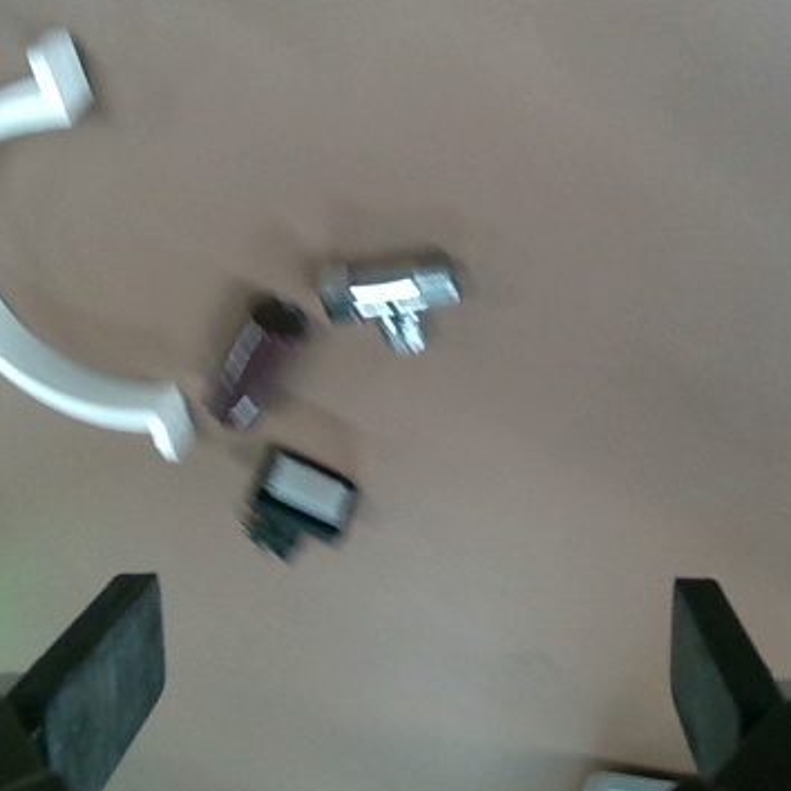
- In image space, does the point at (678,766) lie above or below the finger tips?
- Below
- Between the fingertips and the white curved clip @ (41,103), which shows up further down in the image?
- The fingertips
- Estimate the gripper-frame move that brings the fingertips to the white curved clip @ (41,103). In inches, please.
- Left 6.3 in, up 4.8 in, forward 7.4 in
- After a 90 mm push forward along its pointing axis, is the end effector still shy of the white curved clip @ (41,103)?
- Yes
